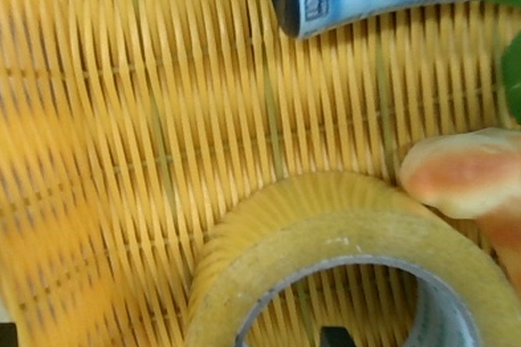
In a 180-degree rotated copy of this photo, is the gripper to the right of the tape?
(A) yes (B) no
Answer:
(A) yes
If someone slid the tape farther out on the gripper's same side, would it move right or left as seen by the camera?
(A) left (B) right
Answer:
(B) right
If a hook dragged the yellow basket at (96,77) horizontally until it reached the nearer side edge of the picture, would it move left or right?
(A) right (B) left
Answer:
(B) left
